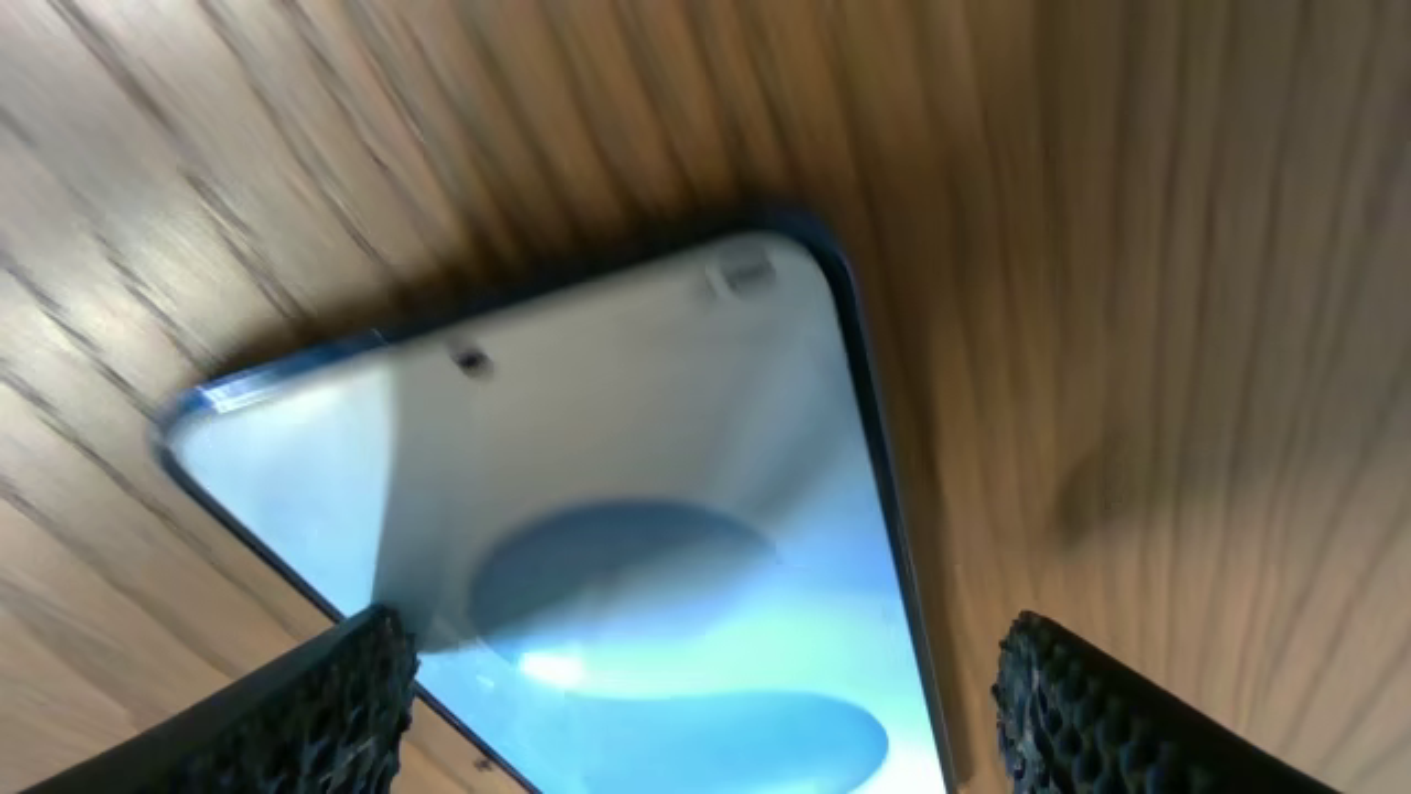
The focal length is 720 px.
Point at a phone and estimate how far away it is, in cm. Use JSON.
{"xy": [576, 470], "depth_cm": 8.6}
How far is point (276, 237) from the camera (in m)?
0.068
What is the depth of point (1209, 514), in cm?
10.7
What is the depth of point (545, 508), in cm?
8.9
